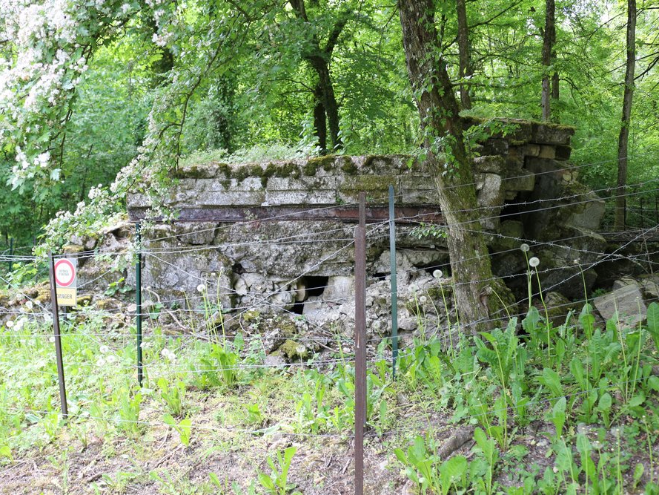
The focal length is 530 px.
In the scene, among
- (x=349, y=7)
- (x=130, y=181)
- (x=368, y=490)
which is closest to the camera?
(x=368, y=490)

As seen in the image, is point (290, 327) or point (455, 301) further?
point (290, 327)

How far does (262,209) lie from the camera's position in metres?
5.94

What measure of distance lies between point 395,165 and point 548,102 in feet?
14.0

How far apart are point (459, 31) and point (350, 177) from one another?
4334mm

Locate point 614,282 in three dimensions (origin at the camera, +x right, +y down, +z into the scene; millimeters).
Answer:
(3256, 399, 6119)

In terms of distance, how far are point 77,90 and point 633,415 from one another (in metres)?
4.27

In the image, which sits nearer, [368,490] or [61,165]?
[368,490]

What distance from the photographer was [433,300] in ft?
18.0

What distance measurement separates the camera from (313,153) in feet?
20.5

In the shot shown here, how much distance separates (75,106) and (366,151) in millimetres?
3834

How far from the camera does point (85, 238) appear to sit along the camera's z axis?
22.7 ft

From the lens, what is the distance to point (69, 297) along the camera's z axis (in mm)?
4127

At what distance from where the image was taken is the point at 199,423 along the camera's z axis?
3.93 m

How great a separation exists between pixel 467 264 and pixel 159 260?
363cm

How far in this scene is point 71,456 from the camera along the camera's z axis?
12.1 feet

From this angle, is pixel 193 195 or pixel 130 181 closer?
pixel 130 181

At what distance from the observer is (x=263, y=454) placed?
3.47 m

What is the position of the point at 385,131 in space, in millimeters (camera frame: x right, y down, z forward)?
(1113, -2321, 10634)

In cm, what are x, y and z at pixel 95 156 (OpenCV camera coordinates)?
(-500, -194, 1117)

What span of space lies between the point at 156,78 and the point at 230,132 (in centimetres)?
228

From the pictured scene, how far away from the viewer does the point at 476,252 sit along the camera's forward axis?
178 inches

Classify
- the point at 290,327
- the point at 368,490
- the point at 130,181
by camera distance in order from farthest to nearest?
the point at 290,327, the point at 130,181, the point at 368,490
